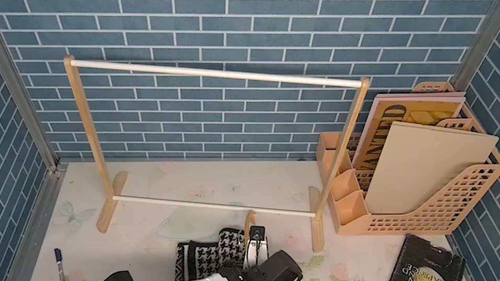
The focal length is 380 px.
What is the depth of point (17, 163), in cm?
107.0
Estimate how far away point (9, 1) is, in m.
0.885
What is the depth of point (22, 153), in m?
1.098
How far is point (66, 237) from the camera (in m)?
1.058
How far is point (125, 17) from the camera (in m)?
0.915
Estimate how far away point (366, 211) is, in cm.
99.6
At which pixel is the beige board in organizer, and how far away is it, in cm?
(419, 156), 92.8 cm
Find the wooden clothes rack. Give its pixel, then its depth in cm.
(114, 190), 112.0 cm
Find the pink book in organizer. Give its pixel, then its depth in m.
(386, 109), 0.969 m
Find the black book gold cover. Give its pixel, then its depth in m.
(425, 278), 0.957 m
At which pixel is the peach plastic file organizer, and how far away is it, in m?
(421, 170), 0.954 m
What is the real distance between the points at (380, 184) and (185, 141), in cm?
59.4
